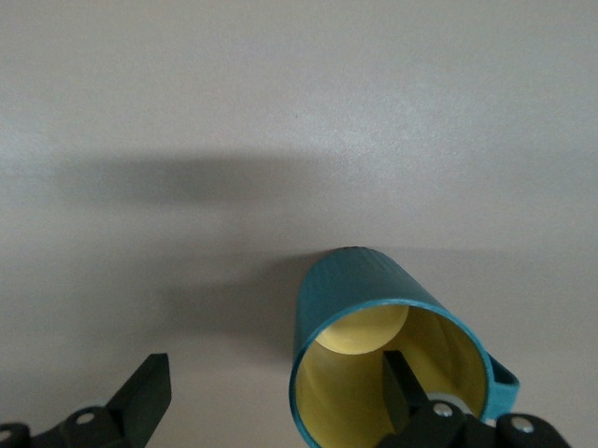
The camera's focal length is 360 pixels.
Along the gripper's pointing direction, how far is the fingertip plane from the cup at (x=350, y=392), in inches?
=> 1.1 inches
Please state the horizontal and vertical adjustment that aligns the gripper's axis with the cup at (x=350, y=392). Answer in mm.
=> Right: 38 millimetres; down: 34 millimetres
